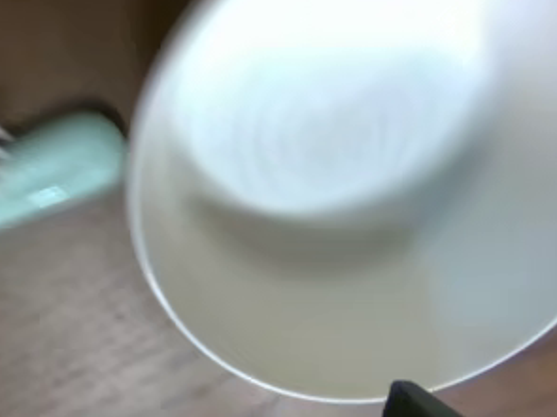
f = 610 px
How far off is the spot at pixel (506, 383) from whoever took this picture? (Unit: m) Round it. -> About 0.24 m
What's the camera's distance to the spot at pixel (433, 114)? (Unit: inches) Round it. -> About 7 in
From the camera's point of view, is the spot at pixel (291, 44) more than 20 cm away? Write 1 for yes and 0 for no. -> 0
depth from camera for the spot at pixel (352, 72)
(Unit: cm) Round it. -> About 18 cm
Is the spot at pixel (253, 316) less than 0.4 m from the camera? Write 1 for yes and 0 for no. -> 1
